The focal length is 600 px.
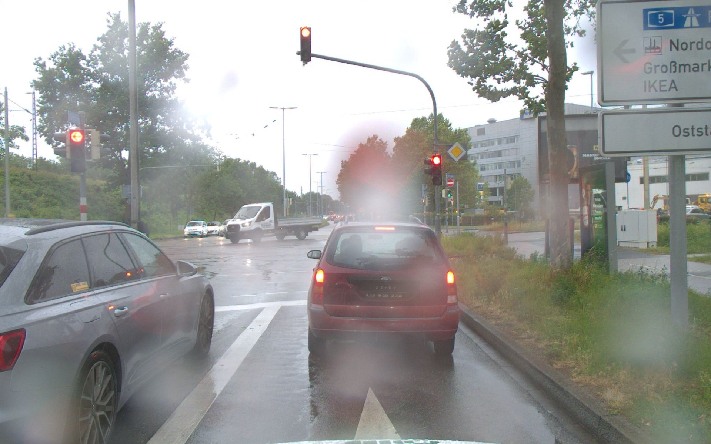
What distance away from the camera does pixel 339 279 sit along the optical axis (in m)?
6.11

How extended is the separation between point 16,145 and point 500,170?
48.6 m

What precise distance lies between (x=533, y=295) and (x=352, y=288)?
14.6 feet

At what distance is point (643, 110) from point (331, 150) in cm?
358

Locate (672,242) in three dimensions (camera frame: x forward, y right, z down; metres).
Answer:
(22.19, 11.55, 0.86)

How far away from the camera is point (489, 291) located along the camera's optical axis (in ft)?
31.7

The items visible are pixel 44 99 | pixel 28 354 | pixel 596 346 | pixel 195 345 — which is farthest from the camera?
pixel 44 99

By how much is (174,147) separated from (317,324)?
201 ft

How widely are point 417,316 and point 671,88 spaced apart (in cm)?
382

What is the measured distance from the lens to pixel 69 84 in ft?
196

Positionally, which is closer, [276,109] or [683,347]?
[683,347]

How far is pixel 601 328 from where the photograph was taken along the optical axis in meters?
6.93

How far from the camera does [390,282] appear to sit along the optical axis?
239 inches

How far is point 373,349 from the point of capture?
597cm

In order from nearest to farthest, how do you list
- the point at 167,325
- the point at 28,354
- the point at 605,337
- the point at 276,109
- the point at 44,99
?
the point at 28,354 < the point at 167,325 < the point at 605,337 < the point at 276,109 < the point at 44,99

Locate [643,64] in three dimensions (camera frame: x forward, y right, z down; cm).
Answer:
(676, 319, -166)

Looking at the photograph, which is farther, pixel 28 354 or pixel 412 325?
pixel 412 325

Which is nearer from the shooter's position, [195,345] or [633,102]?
[195,345]

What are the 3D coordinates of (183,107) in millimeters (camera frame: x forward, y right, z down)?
(63478, -18901, -11268)

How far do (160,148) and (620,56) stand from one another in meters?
59.1

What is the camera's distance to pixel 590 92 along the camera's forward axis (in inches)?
273

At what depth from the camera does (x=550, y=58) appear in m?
6.98

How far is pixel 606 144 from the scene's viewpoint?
681cm
